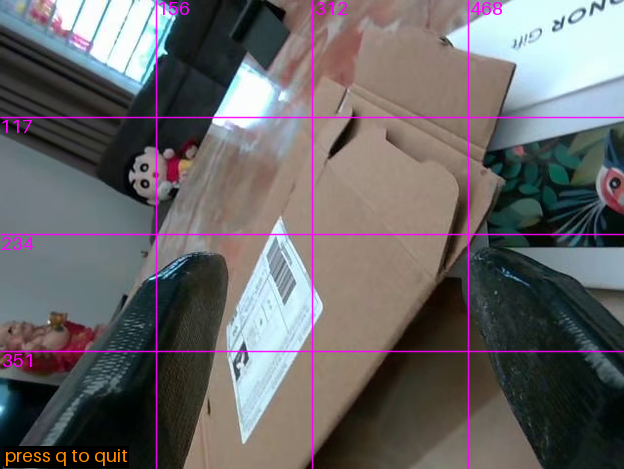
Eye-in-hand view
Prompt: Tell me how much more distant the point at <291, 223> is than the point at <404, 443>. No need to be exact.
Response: About 8 cm

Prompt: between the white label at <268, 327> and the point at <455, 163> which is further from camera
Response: The white label at <268, 327>

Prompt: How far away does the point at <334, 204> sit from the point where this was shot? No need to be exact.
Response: About 19 cm

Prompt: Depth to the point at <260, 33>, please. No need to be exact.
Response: About 57 cm

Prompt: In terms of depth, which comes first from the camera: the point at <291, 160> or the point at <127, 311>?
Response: The point at <127, 311>

